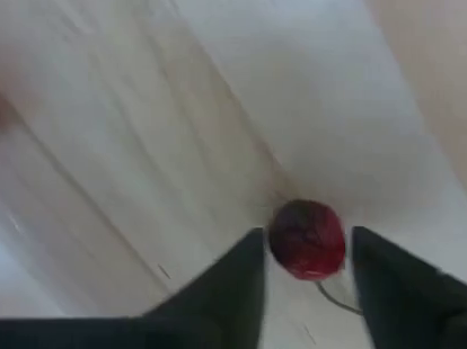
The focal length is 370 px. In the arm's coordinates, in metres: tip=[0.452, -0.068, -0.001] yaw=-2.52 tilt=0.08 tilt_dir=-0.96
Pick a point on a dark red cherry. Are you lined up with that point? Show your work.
Dark red cherry: pixel (306, 240)
Spot straight below the gripper: (309, 238)
Offset right in the image ~ -0.002 m
Offset up in the image ~ 0.004 m
Image right, in the arm's axes = (cos(yaw), sin(yaw)) = (cos(-2.52), sin(-2.52)) = (-0.813, -0.582)
Image up, in the arm's axes = (-sin(yaw), cos(yaw)) = (0.582, -0.813)
Move = offset right * image right + offset up * image up = -0.002 * (-0.813, -0.582) + 0.004 * (0.582, -0.813) = (0.004, -0.002) m
Target = tip + move = (0.452, -0.068) + (0.004, -0.002) = (0.456, -0.070) m
Length of the move = sqrt(0.004**2 + (-0.002)**2) = 0.004 m
Lined up (within 0.02 m)? 0.004 < 0.02, so yes
